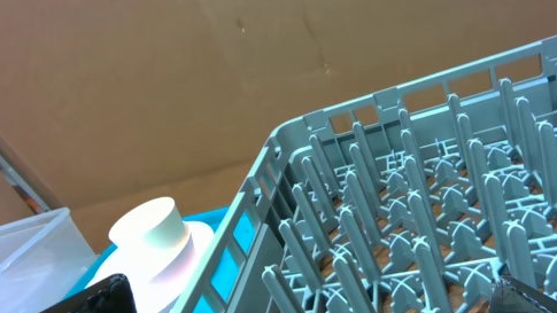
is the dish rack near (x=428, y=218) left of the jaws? Nope
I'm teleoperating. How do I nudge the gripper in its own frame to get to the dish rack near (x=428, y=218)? 9.5 centimetres to the right; 9.8 centimetres down; 18.4 centimetres forward
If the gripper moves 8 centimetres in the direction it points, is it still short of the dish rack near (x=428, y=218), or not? Yep
